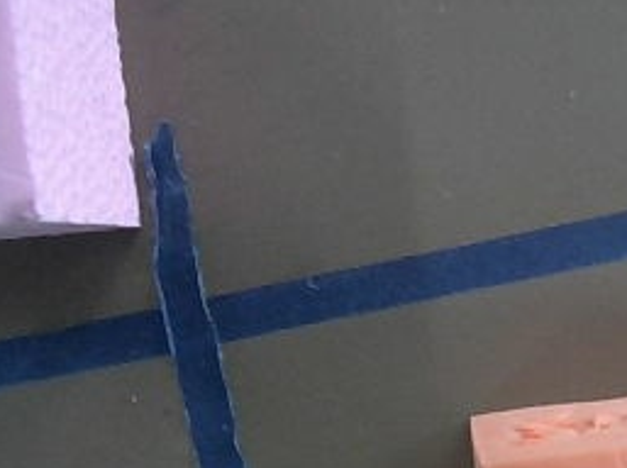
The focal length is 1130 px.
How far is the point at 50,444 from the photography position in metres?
0.210

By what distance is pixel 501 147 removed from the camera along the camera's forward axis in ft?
0.665

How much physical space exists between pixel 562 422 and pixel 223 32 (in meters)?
0.090

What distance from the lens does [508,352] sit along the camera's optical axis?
202mm

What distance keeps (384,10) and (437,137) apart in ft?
0.079

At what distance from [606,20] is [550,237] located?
40mm

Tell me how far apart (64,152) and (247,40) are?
4.7cm

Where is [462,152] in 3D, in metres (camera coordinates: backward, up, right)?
(-0.203, 0.015, 0.027)

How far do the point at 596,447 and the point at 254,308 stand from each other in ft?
0.240

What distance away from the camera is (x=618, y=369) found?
0.200 metres

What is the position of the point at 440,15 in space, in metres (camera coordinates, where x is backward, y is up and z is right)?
(-0.204, 0.039, 0.023)

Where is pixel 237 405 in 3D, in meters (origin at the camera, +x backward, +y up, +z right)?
(-0.207, -0.031, -0.014)

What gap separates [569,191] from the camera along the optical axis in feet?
0.661

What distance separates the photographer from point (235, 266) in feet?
0.679

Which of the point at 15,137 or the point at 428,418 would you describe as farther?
the point at 428,418

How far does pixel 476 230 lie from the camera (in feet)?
0.666

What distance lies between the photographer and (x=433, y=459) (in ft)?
0.669

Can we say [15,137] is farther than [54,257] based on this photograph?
No

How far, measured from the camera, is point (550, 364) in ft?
0.661

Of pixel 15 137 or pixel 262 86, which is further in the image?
pixel 262 86

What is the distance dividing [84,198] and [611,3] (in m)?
0.097
